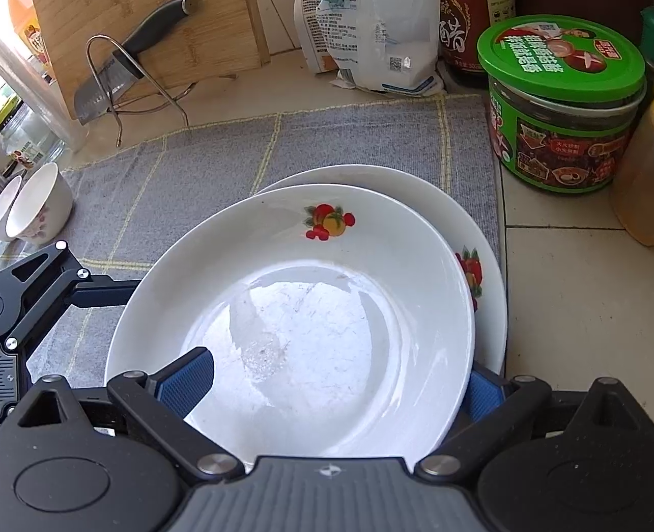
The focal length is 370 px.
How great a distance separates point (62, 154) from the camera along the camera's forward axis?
529 millimetres

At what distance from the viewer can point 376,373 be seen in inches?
5.71

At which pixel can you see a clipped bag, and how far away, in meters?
[373,19], 0.237 meters

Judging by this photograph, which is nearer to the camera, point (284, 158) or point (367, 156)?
point (367, 156)

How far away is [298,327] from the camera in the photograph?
0.165 meters

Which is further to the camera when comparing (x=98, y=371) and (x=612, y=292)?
(x=98, y=371)

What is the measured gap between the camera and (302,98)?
13.12 inches

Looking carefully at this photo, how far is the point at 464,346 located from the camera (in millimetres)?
113

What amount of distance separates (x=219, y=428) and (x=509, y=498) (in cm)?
13.0

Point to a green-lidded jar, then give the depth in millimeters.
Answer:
(562, 105), 145 millimeters

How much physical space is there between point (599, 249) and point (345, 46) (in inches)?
9.41

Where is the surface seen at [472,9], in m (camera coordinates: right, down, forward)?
(0.100, -0.177, 0.202)

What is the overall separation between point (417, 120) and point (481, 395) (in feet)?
0.739

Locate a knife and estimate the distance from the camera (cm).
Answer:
(158, 26), 27.0 cm

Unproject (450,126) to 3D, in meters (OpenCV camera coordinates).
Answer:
(0.091, -0.102, 0.254)

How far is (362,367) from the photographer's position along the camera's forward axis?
149mm

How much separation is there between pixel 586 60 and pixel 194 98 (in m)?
0.416

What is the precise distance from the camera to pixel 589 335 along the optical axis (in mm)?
160

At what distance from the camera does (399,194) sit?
176mm

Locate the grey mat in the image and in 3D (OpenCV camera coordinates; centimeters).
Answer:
[201,161], at (-12.0, -9.9, 33.8)

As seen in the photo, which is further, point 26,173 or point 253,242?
point 26,173
